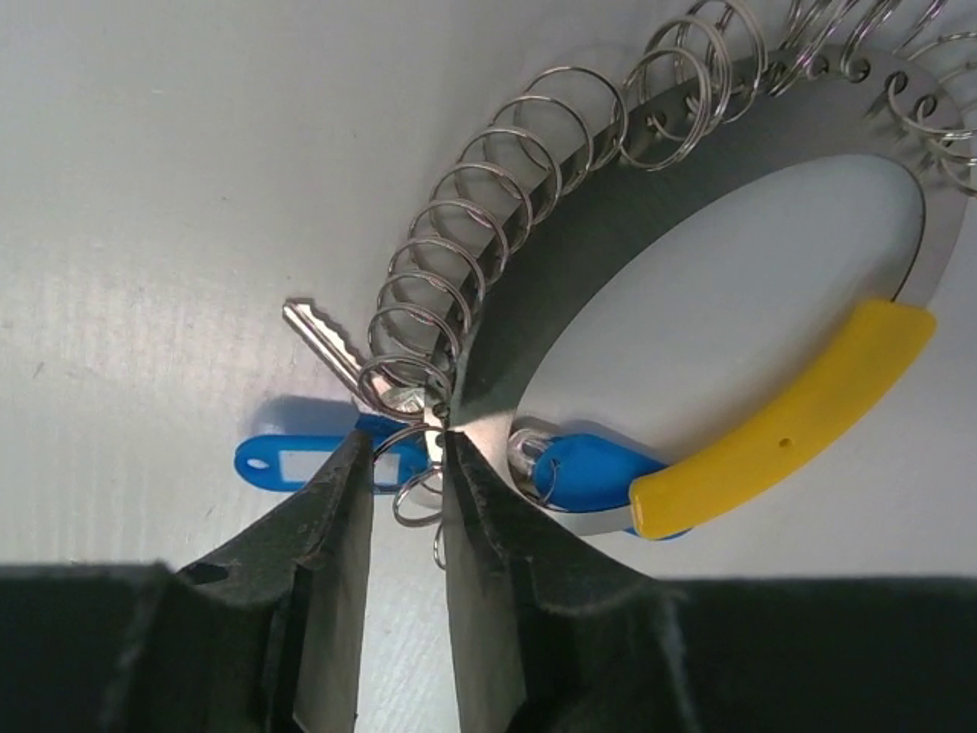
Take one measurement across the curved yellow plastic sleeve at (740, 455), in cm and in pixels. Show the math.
True size ≈ 8.3 cm
Endpoints: (639, 535), (925, 310)
Size in pixels = √((925 − 639)² + (535 − 310)²) = 364 px
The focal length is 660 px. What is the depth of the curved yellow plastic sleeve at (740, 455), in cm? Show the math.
Distance = focal length × true size / size in pixels = 660 × 8.3 / 364 = 15.0 cm
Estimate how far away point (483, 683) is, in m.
0.070
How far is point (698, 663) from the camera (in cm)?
3.1
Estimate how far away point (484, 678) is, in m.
0.068
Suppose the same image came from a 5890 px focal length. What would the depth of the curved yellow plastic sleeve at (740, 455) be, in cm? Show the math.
Distance = focal length × true size / size in pixels = 5890 × 8.3 / 364 = 134.3 cm
